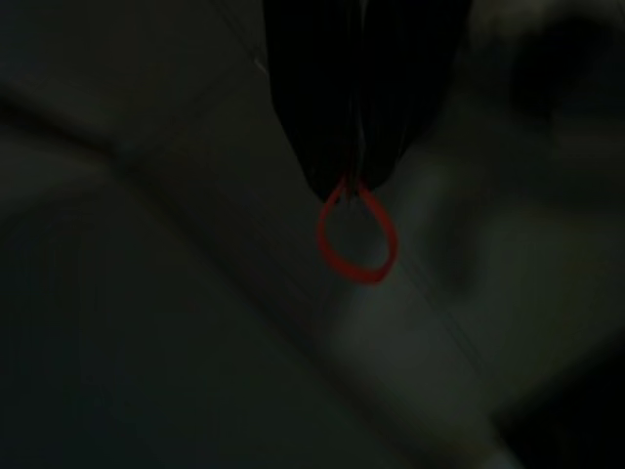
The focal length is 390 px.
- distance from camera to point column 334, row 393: 30 in.
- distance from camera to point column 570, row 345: 33 in.
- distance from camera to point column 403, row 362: 33 in.
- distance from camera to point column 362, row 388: 33 in.
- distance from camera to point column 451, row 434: 35 in.
